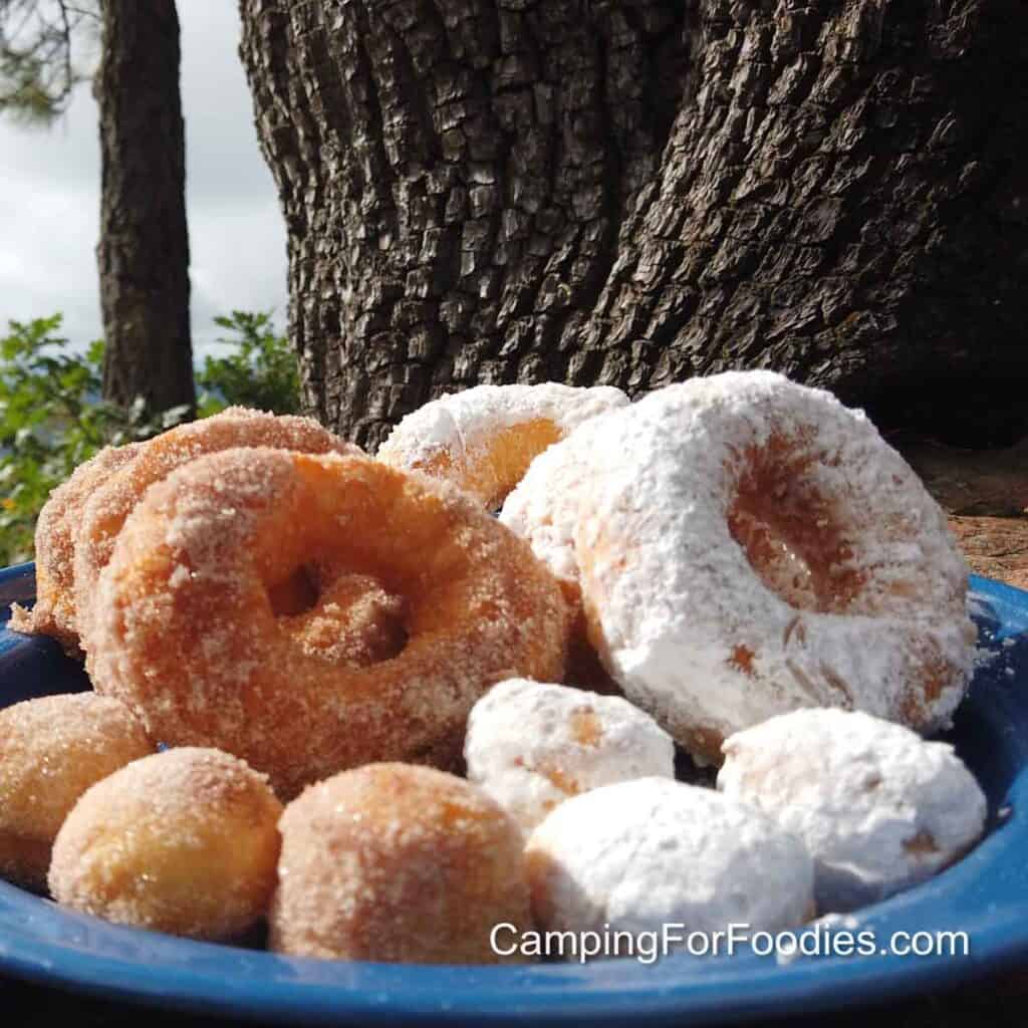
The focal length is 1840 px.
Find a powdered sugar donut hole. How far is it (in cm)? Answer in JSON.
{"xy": [666, 862], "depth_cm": 25.3}
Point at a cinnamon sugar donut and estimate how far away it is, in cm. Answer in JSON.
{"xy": [310, 658], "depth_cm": 30.5}
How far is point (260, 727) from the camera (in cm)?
29.4
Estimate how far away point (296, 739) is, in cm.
29.5
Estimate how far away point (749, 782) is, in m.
0.280
